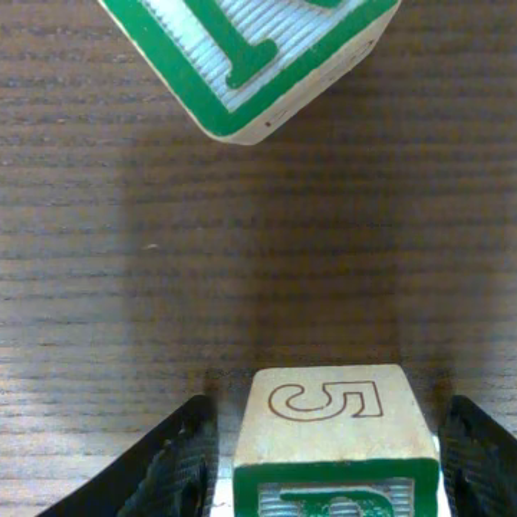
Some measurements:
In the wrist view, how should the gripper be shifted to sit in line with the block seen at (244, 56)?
Left 0.008 m, up 0.069 m
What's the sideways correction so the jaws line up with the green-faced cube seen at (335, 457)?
Right 0.003 m
